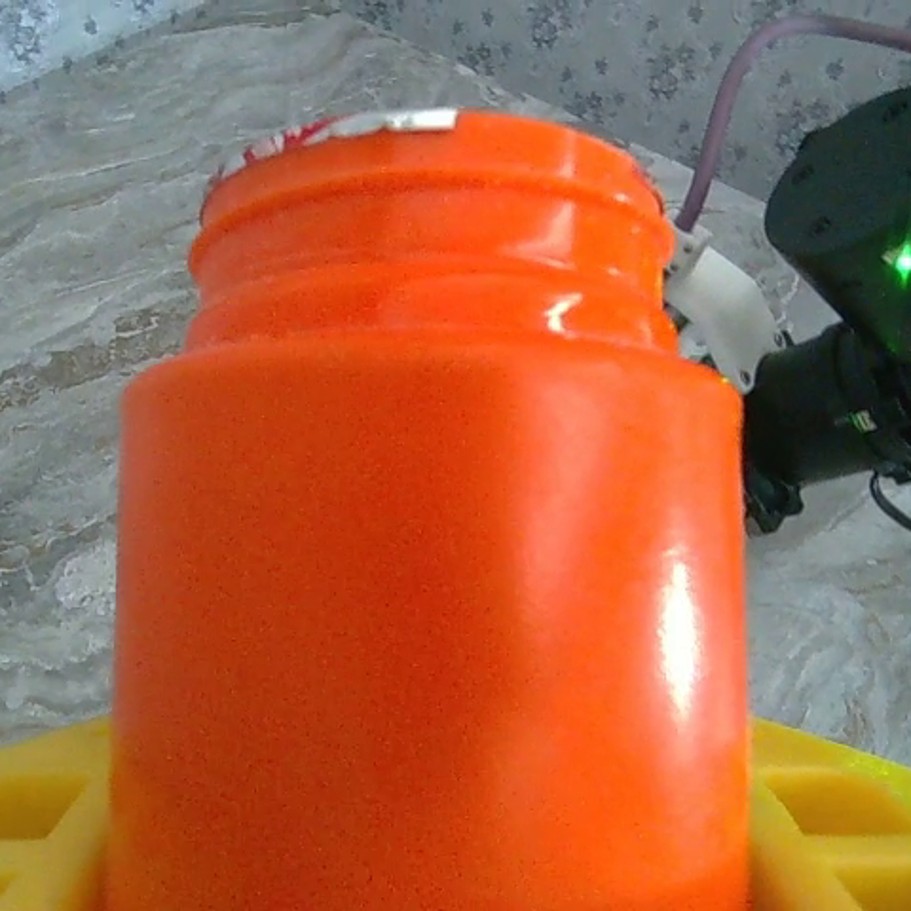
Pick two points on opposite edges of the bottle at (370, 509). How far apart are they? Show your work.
Physical size ≈ 5.1 cm
Edge pixels: (120, 509), (741, 509)
Apparent size = 741 - 120 = 621 px
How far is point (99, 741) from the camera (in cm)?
7.2
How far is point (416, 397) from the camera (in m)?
0.049
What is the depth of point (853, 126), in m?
0.220
